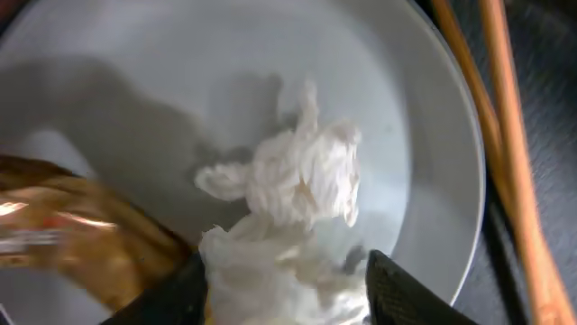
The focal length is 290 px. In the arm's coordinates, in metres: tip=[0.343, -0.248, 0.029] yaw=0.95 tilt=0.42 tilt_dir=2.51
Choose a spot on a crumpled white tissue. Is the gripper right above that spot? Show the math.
Crumpled white tissue: pixel (297, 193)
Spot straight below the gripper: (286, 256)
Error right in the image: about 0.004 m
Error up in the image: about 0.022 m
Image right, in the arm's axes = (cos(yaw), sin(yaw)) = (cos(0.95), sin(0.95)) = (0.582, 0.813)
Image up, in the arm's axes = (-sin(yaw), cos(yaw)) = (-0.813, 0.582)
Move = error right * image right + error up * image up = 0.004 * (0.582, 0.813) + 0.022 * (-0.813, 0.582) = (-0.016, 0.016) m
Target = tip + move = (0.343, -0.248) + (-0.016, 0.016) = (0.327, -0.232) m
Length of the move = sqrt((-0.016)^2 + 0.016^2) = 0.023 m
Lined up (within 0.02 m)? 0.023 >= 0.02, so no
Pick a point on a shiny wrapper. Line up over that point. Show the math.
Shiny wrapper: pixel (73, 236)
Spot straight below the gripper: (286, 256)
Error right in the image: about -0.079 m
Error up in the image: about 0.006 m
Image right, in the arm's axes = (cos(yaw), sin(yaw)) = (cos(0.95), sin(0.95)) = (0.582, 0.813)
Image up, in the arm's axes = (-sin(yaw), cos(yaw)) = (-0.813, 0.582)
Move = error right * image right + error up * image up = -0.079 * (0.582, 0.813) + 0.006 * (-0.813, 0.582) = (-0.051, -0.061) m
Target = tip + move = (0.343, -0.248) + (-0.051, -0.061) = (0.292, -0.309) m
Length of the move = sqrt((-0.051)^2 + (-0.061)^2) = 0.080 m
Lined up to begin with (within 0.02 m)? 0.080 >= 0.02, so no
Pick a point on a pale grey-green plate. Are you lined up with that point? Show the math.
Pale grey-green plate: pixel (406, 108)
Spot straight below the gripper: (286, 256)
Error right in the image: about 0.051 m
Error up in the image: about 0.057 m
Image right, in the arm's axes = (cos(yaw), sin(yaw)) = (cos(0.95), sin(0.95)) = (0.582, 0.813)
Image up, in the arm's axes = (-sin(yaw), cos(yaw)) = (-0.813, 0.582)
Move = error right * image right + error up * image up = 0.051 * (0.582, 0.813) + 0.057 * (-0.813, 0.582) = (-0.017, 0.075) m
Target = tip + move = (0.343, -0.248) + (-0.017, 0.075) = (0.326, -0.173) m
Length of the move = sqrt((-0.017)^2 + 0.075^2) = 0.077 m
Lined up (within 0.02 m)? 0.077 >= 0.02, so no
